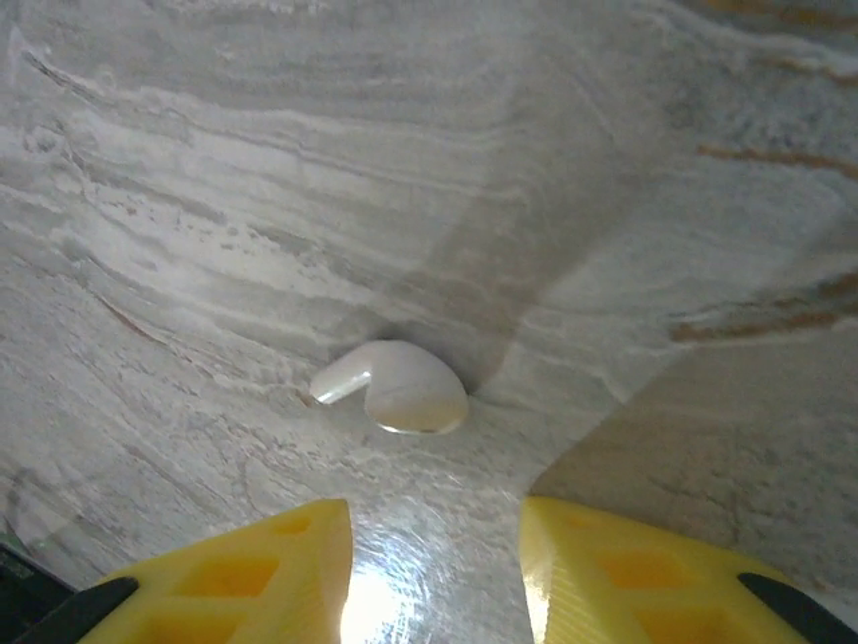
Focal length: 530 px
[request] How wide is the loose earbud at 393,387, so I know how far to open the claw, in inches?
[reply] That'd be about 0.5 inches.
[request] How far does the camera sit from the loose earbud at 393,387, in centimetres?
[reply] The depth is 8.4 centimetres.
